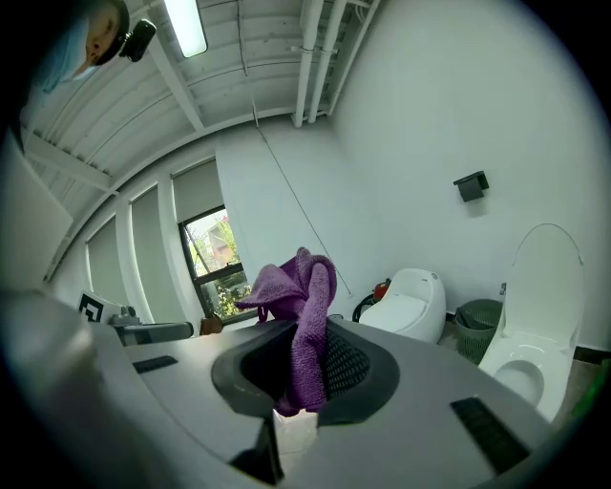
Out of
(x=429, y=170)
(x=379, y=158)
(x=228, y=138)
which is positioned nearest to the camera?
(x=429, y=170)

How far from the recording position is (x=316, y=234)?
1.489 metres

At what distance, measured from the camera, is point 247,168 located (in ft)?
4.696

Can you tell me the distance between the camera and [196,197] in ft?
4.900

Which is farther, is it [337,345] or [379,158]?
[379,158]

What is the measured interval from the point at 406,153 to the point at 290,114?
1534mm

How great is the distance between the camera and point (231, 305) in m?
1.586

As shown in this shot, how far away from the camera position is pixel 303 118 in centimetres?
145.4

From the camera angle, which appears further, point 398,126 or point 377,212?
point 377,212

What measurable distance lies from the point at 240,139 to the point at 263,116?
0.406m

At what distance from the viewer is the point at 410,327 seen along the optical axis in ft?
2.132

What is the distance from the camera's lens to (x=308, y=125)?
5.213 ft

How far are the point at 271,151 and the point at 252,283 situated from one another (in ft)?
4.857

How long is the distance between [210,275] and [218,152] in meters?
1.491

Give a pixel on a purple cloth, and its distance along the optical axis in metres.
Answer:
(304, 306), 0.098 metres

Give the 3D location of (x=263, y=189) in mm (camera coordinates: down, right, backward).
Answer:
(-577, -475, -1441)

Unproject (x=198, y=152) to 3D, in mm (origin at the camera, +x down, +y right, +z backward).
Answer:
(-1125, -1345, -1340)

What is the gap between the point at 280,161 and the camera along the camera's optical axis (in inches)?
58.70
